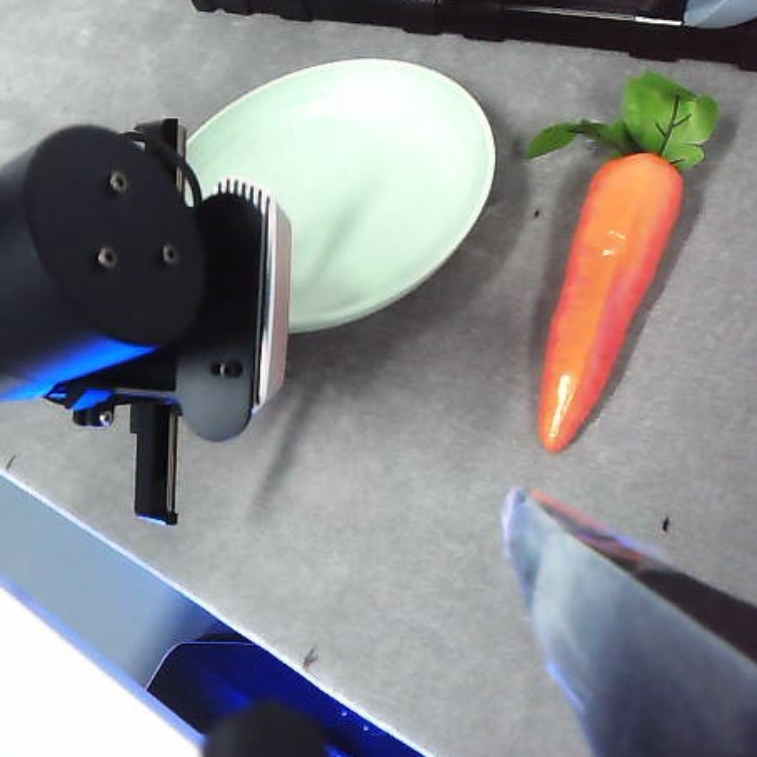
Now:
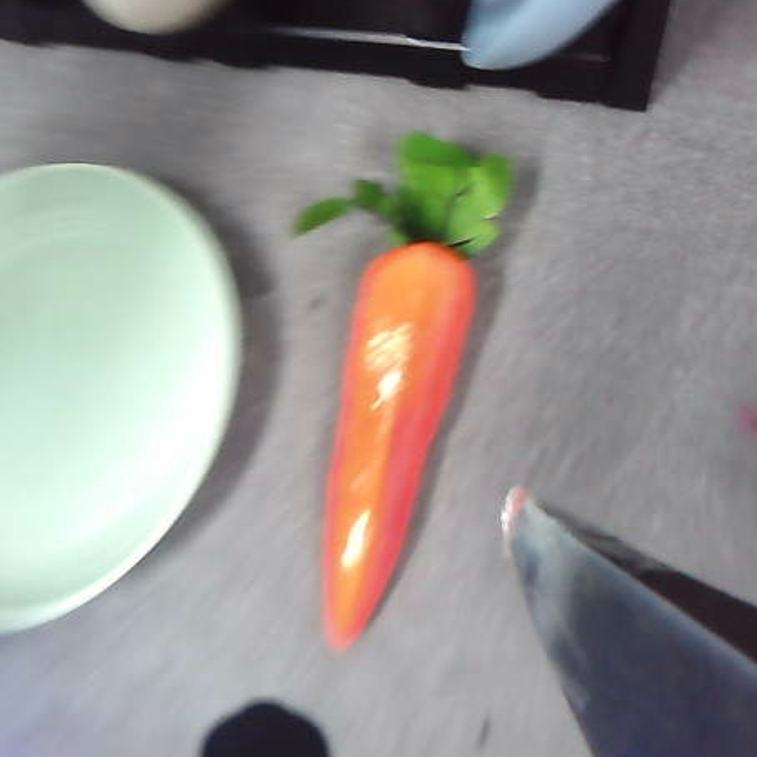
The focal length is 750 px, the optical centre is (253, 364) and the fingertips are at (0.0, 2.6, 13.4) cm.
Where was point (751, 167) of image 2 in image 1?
out of view
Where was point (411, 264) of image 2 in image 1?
[634, 167]
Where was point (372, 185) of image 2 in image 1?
[595, 124]
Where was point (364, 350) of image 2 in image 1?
[589, 230]
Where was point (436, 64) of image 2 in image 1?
[655, 37]
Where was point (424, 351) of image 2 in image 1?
[640, 232]
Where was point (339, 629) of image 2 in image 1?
[550, 439]
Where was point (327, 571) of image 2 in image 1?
[541, 396]
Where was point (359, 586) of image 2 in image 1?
[569, 408]
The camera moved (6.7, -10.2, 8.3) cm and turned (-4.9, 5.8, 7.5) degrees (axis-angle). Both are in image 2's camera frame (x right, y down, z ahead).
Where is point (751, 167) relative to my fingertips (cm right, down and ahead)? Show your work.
Same point in image 1: out of view, so can't triangulate
Depth: about 26.8 cm
Right of the camera = (x - centre x) * depth / focal length = (751 - 253) * 26.8 / 750 = 17.8 cm
Down from the camera = (y - centre y) * depth / focal length = (167 - 364) * 26.8 / 750 = -7.0 cm
From the fingertips = (right, down, depth) - fingertips = (17.8, -7.0, 26.8) - (0.0, 2.6, 13.4) = (17.8, -9.6, 13.4) cm
If I closed now, would that point be between the fingertips? no
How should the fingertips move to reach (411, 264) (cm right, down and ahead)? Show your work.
Same point in image 1: (634, 167)
Lens distortion: small
With the camera's turn undone = (634, 167) rotated by (4.9, -5.8, -7.5) degrees = (520, 64)
Disparity in y = 64 - 264 = -200 px
Pixels from centre = 64 - 364 = -300 px
Depth = (focal length * move down - pixels from centre * move ahead) / disparity = (750 * (-10.2) - (-300) * 8.3) / (-200) = (-7650 - (-2490)) / (-200) = -5160 / (-200) = 25.8 cm
Right of the camera = (x - centre x) * depth / focal length = (411 - 253) * 25.8 / 750 = 5.4 cm
Down from the camera = (y - centre y) * depth / focal length = (264 - 364) * 25.8 / 750 = -3.4 cm
From the fingertips = (right, down, depth) - fingertips = (5.4, -3.4, 25.8) - (0.0, 2.6, 13.4) = (5.4, -6.0, 12.4) cm
If I closed now, would that point be between the fingertips? no
